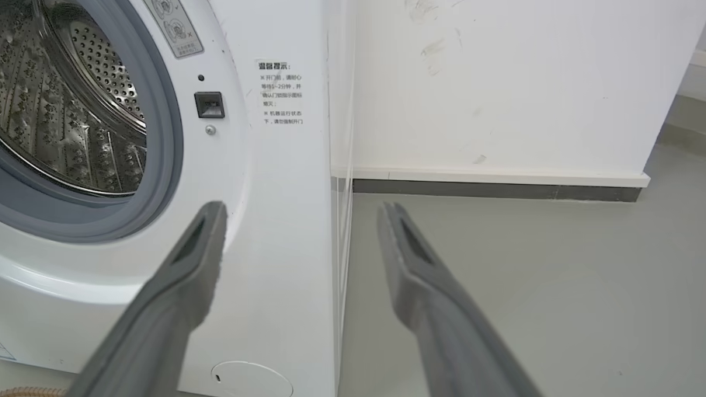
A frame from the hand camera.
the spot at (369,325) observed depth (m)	0.702
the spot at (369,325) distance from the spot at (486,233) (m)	0.373
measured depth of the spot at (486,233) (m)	0.915
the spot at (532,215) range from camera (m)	0.963
